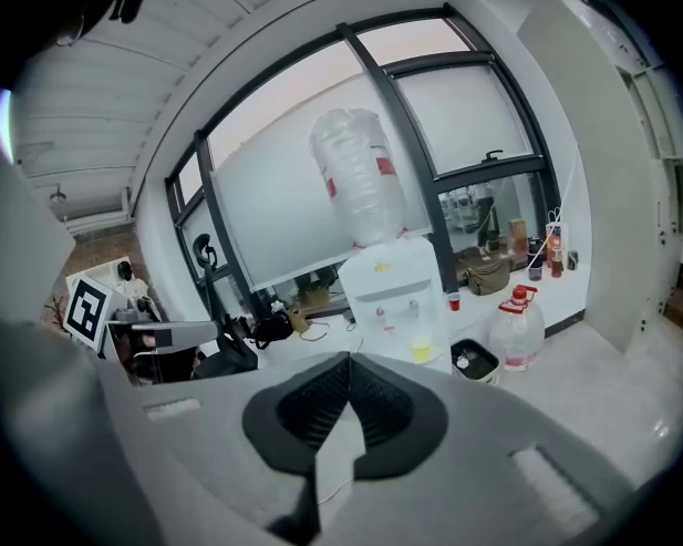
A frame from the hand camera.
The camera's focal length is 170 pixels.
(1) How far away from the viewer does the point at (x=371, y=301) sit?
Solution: around 56.3 cm
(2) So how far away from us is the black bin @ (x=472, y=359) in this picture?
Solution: around 67.4 cm
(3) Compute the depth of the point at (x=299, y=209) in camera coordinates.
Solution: around 117.5 cm
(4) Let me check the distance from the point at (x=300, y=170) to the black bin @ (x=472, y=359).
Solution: around 158.7 cm
